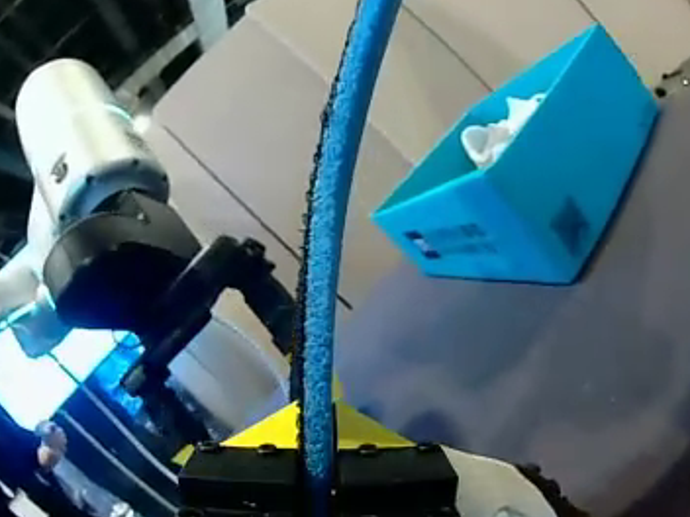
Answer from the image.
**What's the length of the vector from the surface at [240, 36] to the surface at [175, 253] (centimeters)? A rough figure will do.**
186 centimeters or so.

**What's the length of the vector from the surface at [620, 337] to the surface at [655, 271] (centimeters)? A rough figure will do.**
7 centimeters or so.

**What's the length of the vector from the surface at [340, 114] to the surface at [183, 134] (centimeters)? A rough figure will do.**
196 centimeters or so.

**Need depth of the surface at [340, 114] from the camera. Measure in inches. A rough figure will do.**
Close to 3 inches.

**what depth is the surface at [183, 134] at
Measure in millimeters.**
About 1796 millimeters from the camera.

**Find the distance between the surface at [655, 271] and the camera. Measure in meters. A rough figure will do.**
Around 0.26 meters.

